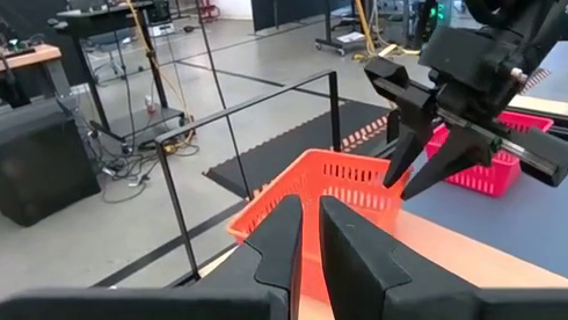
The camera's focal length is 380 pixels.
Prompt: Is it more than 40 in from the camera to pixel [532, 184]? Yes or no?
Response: No

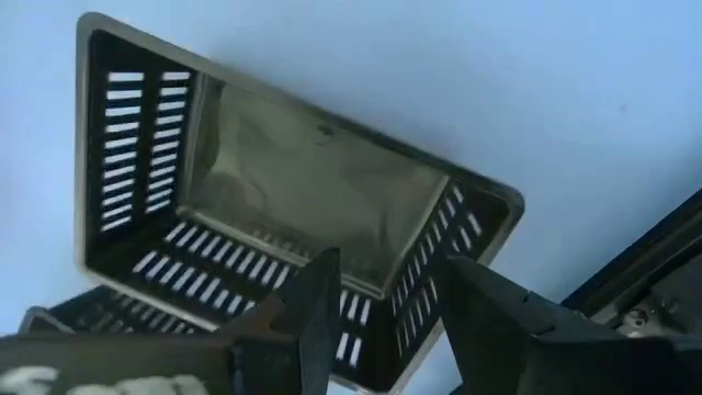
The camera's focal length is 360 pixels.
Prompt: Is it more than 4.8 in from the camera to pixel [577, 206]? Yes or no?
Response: Yes

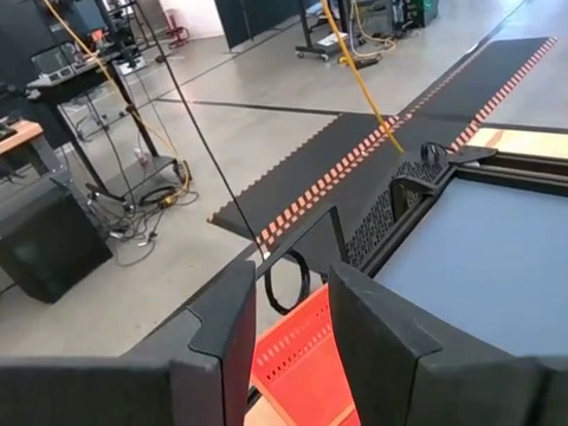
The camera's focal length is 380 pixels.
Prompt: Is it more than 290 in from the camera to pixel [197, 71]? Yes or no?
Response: No

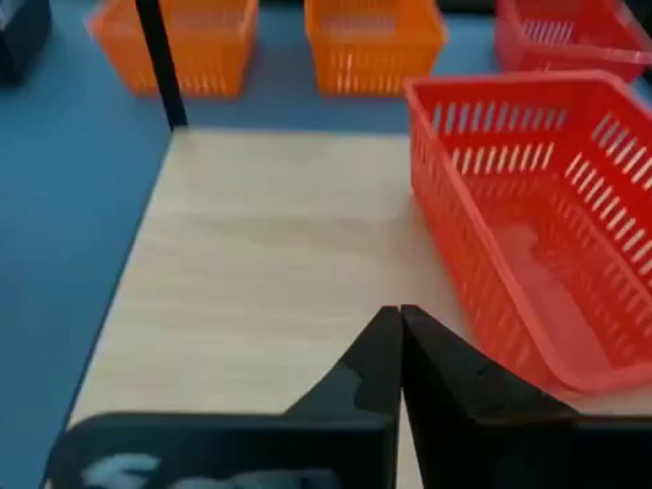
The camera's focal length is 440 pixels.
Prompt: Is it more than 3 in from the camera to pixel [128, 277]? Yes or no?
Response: Yes

